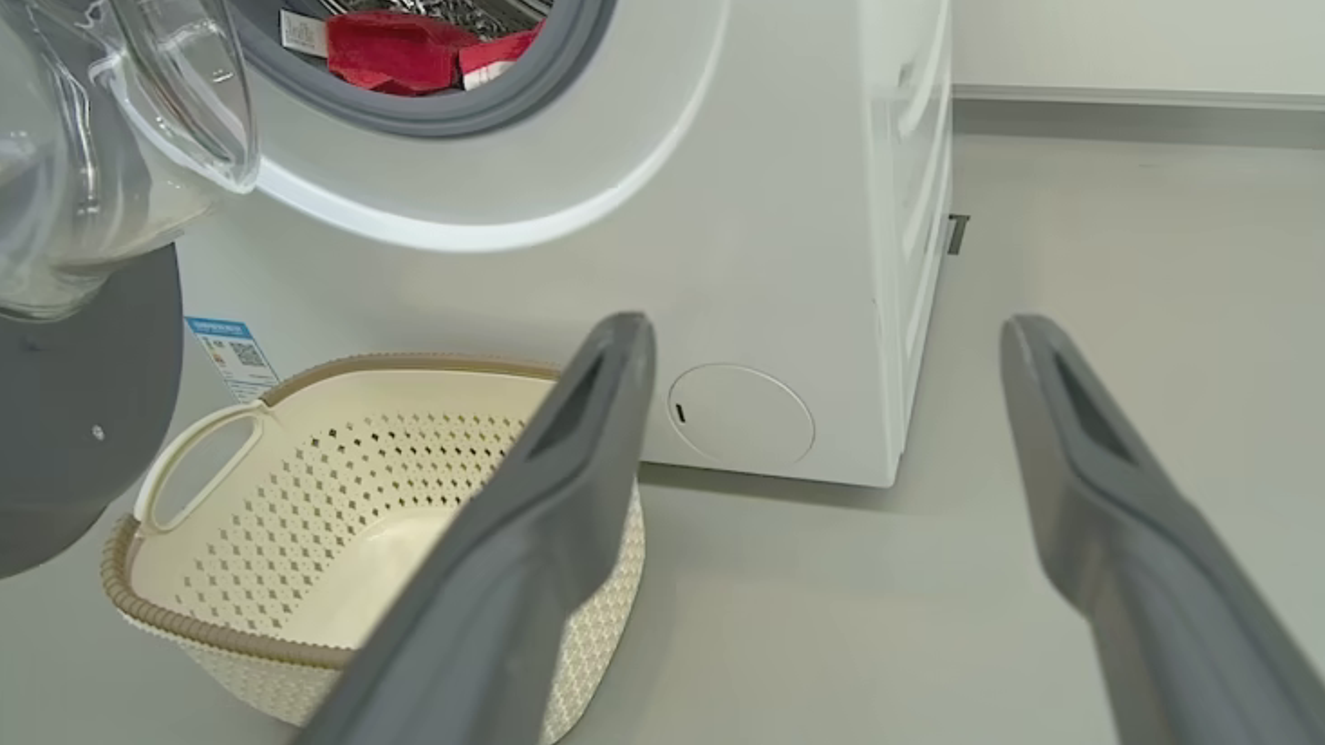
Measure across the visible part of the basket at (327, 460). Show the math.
Actual size ≈ 24.2 cm
Edges: (186, 650), (406, 356)
Apparent size = √((406 - 186)² + (650 - 356)²) = 367 px
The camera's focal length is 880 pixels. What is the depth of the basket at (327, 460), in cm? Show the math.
Depth = focal length × actual size / apparent size = 880 × 24.2 / 367 = 58.0 cm
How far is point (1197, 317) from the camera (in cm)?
82.8
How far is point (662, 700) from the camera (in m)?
0.568
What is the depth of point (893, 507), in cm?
68.0
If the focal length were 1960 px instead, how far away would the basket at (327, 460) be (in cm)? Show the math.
Depth = focal length × actual size / apparent size = 1960 × 24.2 / 367 = 129.2 cm
